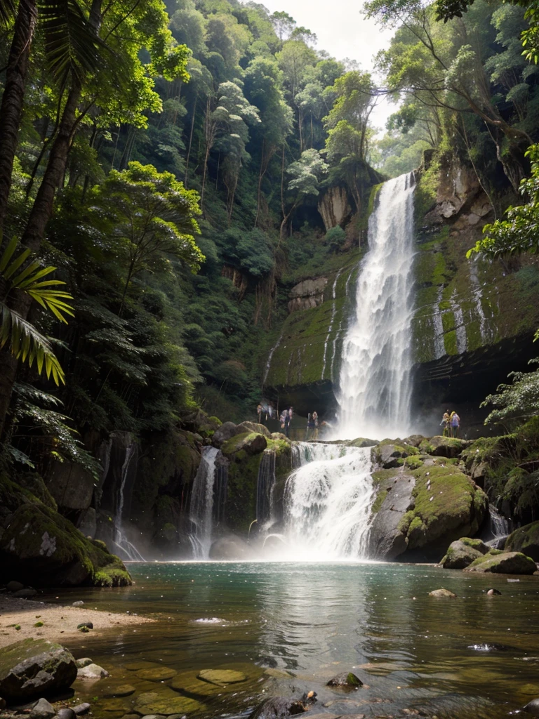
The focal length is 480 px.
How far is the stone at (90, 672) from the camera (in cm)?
298.6
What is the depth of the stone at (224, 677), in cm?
306.4
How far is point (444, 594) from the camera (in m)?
6.611
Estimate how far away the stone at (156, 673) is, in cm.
309.1
